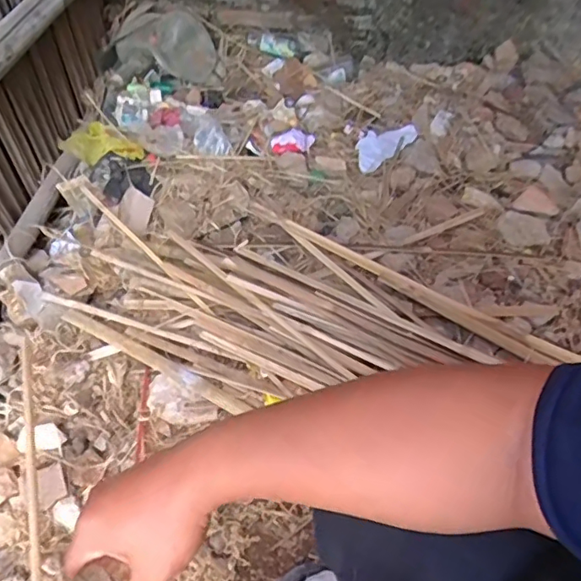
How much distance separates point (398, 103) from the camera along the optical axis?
1.43 meters

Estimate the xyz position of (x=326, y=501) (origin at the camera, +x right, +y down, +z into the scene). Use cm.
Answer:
(2.4, 14.0, 36.5)

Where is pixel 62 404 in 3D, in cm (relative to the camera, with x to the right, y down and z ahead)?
(-35.4, 17.7, 85.6)

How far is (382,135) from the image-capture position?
132.4cm

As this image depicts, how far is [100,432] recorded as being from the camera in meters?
0.84

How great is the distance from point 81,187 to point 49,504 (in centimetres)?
66.4

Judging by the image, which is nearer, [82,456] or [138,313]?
[82,456]

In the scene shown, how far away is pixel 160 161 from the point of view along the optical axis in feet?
4.12

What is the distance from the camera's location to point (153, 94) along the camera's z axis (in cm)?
142.9

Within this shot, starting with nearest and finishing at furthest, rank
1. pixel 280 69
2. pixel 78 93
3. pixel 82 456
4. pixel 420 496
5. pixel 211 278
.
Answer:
pixel 420 496 < pixel 82 456 < pixel 211 278 < pixel 78 93 < pixel 280 69

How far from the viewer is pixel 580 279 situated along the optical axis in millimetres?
1036

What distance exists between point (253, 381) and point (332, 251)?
0.29 metres

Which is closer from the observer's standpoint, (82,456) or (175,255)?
(82,456)

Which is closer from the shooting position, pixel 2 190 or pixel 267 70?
pixel 2 190

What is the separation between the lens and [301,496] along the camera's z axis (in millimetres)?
365

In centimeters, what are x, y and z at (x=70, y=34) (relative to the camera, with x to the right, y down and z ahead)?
(-52.2, -60.8, 130.5)

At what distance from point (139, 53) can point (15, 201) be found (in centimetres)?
58.1

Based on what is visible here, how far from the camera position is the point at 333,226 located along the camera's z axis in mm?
1130

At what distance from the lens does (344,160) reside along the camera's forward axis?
1.26 meters

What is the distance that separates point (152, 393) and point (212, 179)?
52.8cm

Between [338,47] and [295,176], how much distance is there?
595 mm

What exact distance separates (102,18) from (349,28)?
2.225 ft

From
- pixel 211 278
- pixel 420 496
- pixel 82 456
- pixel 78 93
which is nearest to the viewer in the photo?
pixel 420 496
